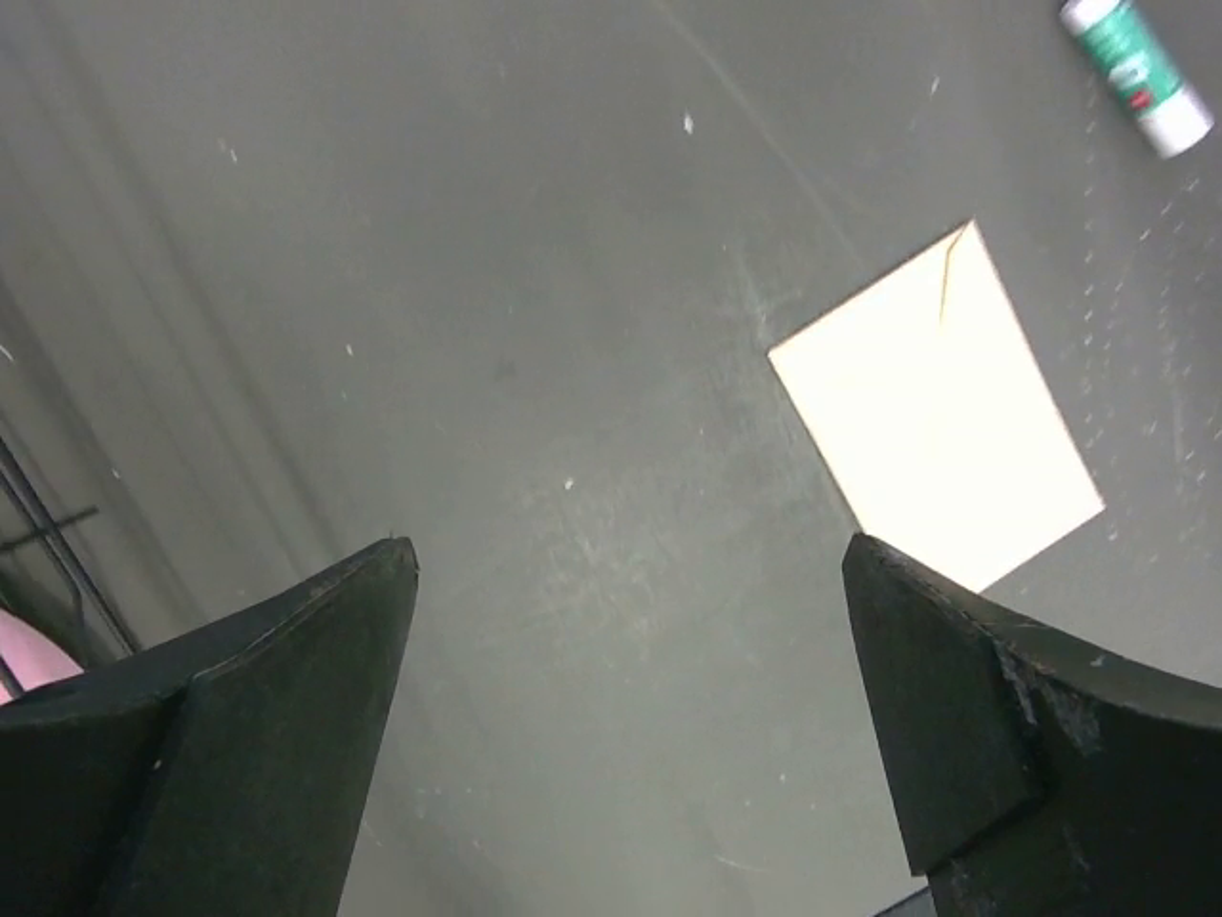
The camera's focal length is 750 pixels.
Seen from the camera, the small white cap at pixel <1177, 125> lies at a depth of 0.332 meters.
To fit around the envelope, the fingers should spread 0.113 meters.
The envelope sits 0.346 meters from the camera.
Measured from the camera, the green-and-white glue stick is 0.320 meters away.
